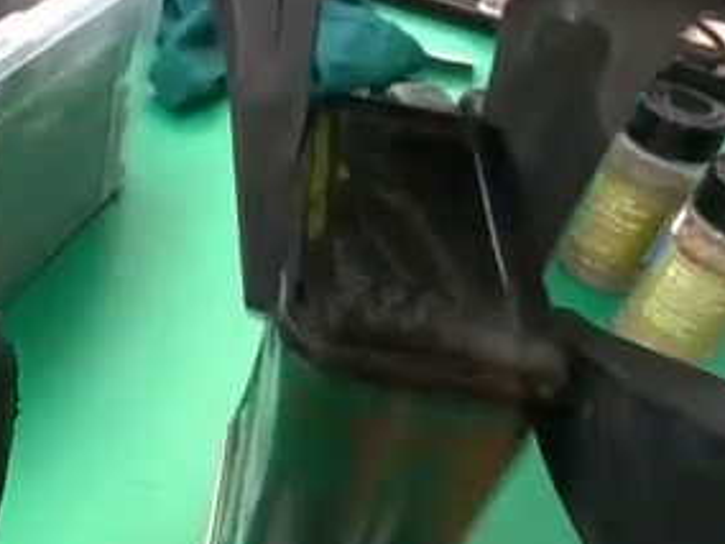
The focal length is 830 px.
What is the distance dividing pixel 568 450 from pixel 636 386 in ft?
0.055

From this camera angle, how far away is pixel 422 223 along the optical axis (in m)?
0.106

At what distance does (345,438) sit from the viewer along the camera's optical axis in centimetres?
9.5

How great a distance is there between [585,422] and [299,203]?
4.2 centimetres

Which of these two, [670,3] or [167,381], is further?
[167,381]

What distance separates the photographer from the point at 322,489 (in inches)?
3.97

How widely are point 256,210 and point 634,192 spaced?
14.12 inches

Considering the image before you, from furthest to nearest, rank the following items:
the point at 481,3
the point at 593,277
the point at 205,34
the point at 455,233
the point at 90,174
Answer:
the point at 481,3 → the point at 205,34 → the point at 593,277 → the point at 90,174 → the point at 455,233

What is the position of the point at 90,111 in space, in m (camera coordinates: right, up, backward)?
(-0.124, 0.073, -0.360)

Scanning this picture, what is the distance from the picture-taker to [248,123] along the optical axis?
12.2 cm

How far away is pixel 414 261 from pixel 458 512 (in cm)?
3.1

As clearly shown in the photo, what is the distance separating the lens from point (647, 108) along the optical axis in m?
0.434

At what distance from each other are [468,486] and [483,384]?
1.7 cm

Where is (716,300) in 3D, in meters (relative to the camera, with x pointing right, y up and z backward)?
(0.152, -0.011, -0.405)

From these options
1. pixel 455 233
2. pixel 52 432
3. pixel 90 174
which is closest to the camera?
pixel 455 233

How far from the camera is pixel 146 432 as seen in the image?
1.096 feet

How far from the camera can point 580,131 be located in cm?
13.0

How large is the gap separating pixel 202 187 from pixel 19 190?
0.492ft

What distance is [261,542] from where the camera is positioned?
11.1 centimetres

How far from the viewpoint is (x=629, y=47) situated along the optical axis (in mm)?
129

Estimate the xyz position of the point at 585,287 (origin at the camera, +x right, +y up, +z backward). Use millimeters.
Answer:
(117, -7, -484)

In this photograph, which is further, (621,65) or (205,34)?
(205,34)

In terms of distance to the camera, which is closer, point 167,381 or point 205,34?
point 167,381
